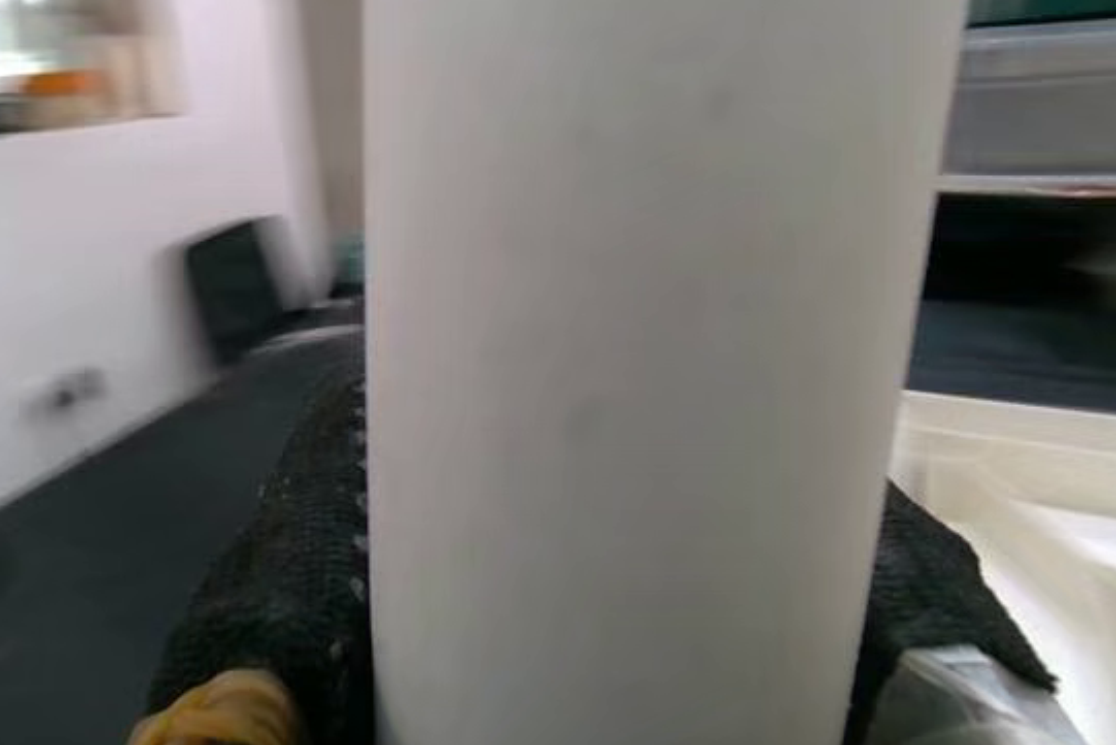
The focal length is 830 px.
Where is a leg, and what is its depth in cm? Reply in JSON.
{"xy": [646, 353], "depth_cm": 5.3}
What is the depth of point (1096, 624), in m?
0.328
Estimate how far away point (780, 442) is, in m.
0.055
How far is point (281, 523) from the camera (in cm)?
6.5
